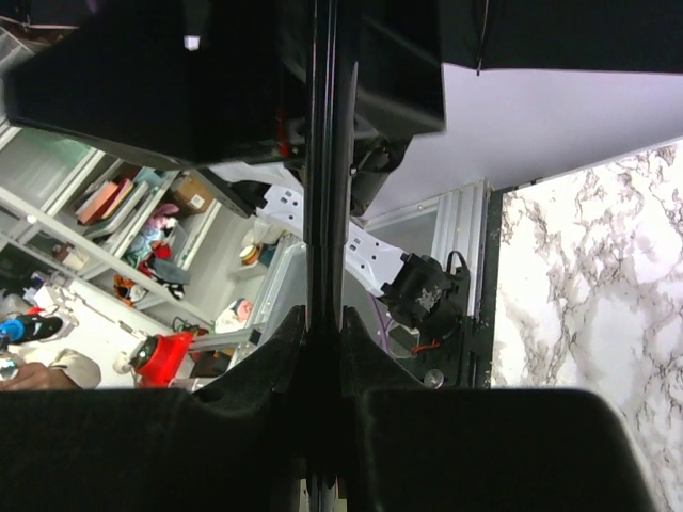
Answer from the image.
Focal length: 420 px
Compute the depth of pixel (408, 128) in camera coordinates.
14.0 centimeters
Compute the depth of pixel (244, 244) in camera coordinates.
278.0 centimeters
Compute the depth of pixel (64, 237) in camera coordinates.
183.6 centimeters
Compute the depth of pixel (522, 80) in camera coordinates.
59.6 centimeters
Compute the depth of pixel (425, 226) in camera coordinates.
80.0 centimeters
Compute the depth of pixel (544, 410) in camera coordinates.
3.2 centimeters
